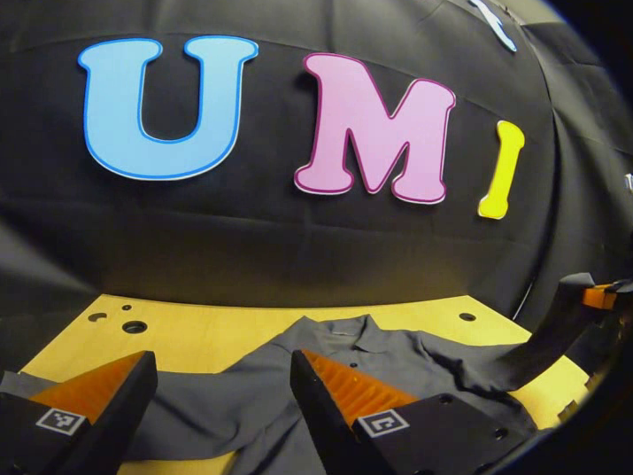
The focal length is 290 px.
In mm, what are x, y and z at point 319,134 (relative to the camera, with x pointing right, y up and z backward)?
(15, 212, -493)

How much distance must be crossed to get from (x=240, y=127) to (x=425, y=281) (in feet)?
2.07

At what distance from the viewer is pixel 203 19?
1.142ft

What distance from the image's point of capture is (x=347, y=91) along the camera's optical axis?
473 millimetres

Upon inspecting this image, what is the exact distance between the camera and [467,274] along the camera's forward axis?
0.75 meters

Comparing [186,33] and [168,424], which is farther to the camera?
[186,33]

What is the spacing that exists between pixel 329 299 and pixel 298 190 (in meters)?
0.32

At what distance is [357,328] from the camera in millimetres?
633

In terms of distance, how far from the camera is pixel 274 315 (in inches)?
25.26

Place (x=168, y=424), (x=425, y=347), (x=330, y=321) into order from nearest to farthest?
(x=168, y=424)
(x=425, y=347)
(x=330, y=321)

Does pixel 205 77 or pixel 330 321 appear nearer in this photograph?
pixel 205 77

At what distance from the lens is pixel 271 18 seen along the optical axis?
1.271 feet

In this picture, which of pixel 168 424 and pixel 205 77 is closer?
pixel 168 424

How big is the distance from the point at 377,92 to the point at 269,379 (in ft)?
2.01

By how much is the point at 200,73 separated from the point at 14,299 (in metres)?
0.75

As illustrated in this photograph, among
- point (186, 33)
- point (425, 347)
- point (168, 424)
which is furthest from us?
point (425, 347)

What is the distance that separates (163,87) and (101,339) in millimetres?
566

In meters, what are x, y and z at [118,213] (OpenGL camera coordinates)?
(-0.384, 0.054, -0.454)

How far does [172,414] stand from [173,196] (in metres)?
0.43

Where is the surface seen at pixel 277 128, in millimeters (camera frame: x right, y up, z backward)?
(-60, 223, -474)

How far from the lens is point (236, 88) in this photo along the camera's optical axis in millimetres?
423

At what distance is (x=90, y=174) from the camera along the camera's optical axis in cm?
39.7

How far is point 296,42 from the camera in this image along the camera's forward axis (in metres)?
0.42
